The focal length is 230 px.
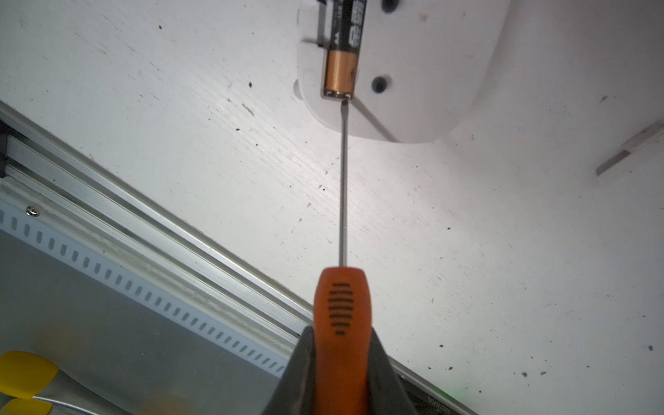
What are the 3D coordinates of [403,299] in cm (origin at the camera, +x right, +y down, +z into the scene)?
(6.9, 8.6, 22.9)

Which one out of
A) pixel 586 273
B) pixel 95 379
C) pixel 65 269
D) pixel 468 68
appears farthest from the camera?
pixel 95 379

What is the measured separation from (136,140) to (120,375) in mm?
378

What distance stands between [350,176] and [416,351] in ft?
0.701

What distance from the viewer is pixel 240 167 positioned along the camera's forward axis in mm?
180

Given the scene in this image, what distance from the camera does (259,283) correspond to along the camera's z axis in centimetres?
23.5

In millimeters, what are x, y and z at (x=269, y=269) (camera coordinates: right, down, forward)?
(-63, 58, 228)

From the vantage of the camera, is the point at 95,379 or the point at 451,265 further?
the point at 95,379

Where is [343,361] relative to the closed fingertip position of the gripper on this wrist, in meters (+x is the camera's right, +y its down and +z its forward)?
(0.002, -0.009, -0.029)

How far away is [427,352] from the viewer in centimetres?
26.5

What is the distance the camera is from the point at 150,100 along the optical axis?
0.163m

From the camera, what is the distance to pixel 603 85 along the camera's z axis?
0.448 feet

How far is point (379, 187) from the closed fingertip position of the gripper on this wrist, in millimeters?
109

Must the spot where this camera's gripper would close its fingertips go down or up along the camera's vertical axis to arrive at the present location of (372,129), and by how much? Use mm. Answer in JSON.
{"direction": "up", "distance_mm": 88}

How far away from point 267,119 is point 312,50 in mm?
64

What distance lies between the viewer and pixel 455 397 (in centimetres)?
30.4

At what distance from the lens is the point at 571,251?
19.0 centimetres

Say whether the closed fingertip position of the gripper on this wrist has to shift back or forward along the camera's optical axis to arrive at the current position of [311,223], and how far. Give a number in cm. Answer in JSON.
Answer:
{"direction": "forward", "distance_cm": 10.3}

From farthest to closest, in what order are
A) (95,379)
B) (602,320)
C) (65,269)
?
(95,379) → (65,269) → (602,320)

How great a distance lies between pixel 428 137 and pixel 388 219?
0.267ft

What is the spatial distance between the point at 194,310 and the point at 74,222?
13.8 cm

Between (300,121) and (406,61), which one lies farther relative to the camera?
(300,121)

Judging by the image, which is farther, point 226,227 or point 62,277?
point 62,277

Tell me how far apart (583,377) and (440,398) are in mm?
160

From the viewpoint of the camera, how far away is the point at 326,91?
4.53 inches

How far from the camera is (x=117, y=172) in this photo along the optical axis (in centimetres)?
19.2
